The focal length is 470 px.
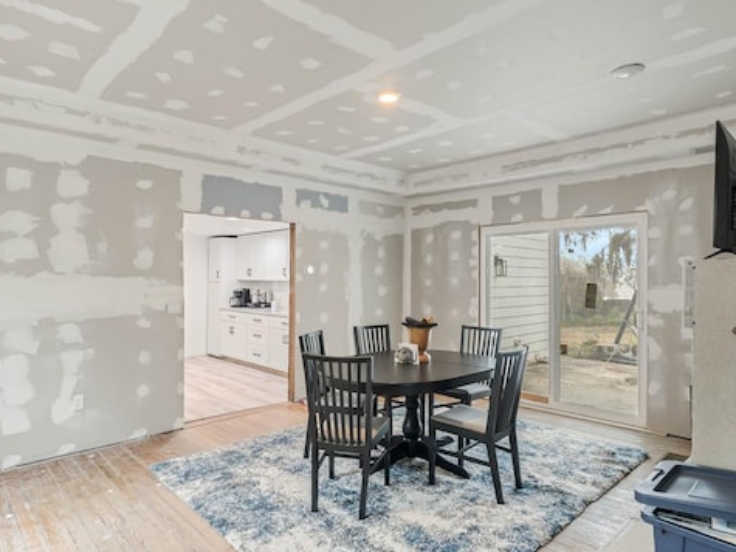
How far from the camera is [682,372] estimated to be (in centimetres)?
425

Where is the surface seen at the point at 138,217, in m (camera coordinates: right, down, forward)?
(-2.01, -0.51, 4.05)

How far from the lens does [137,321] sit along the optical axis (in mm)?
4051

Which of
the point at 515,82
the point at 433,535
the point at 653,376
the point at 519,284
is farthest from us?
the point at 519,284

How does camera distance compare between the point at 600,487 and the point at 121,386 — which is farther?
the point at 121,386

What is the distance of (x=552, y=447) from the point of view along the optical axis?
3.93 metres

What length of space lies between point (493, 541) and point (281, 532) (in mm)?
1153

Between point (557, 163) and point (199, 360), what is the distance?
614 cm

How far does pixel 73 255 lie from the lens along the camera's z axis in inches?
145

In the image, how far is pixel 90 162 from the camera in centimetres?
376

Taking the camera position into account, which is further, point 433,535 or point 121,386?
point 121,386

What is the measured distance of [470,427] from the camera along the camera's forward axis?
121 inches

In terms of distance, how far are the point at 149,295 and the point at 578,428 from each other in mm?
4123

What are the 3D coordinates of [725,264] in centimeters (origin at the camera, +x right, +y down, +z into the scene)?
(111, -4, 149)

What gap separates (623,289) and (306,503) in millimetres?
3613

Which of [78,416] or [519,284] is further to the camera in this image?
[519,284]

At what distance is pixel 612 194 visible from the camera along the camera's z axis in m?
4.63

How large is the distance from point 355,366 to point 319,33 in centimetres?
184

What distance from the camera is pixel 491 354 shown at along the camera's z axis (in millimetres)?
4350

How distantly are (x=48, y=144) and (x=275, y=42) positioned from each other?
2219 mm

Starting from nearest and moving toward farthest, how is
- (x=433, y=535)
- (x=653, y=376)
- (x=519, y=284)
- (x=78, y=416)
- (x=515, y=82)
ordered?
(x=433, y=535), (x=515, y=82), (x=78, y=416), (x=653, y=376), (x=519, y=284)

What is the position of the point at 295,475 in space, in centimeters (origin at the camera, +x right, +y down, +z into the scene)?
(-52, 141, 332)

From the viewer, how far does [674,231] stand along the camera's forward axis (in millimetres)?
4285
